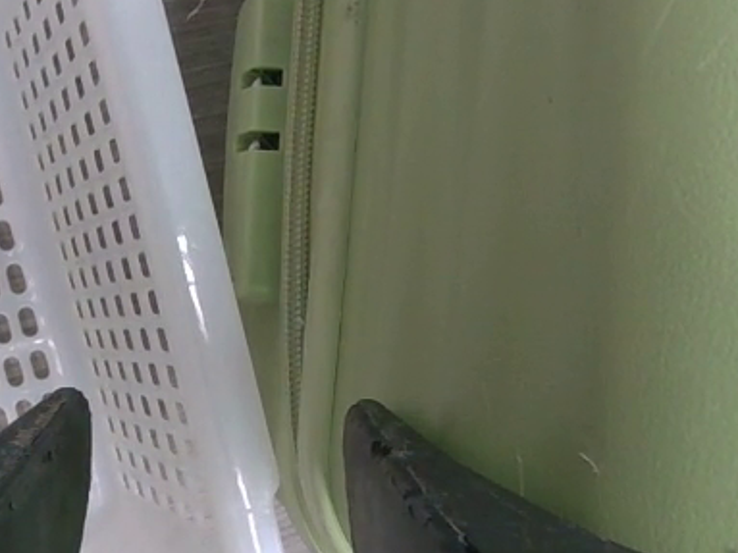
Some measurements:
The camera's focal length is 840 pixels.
Need depth of the point at 652,519 from the camera. Give it in cm. Reply in plain English.
Answer:
It's 10.1 cm away.
How far is the point at 214,18 from me, looking through this camera (cm)? Reply in plain English.
Answer:
I'd estimate 31.0 cm.
The point at 64,130 or the point at 563,395, farther from camera? Reply in plain English.
Answer:
That's the point at 64,130.
Estimate depth: the point at 66,461. Give it in cm. Reply in plain English.
Answer:
I'd say 11.8 cm.
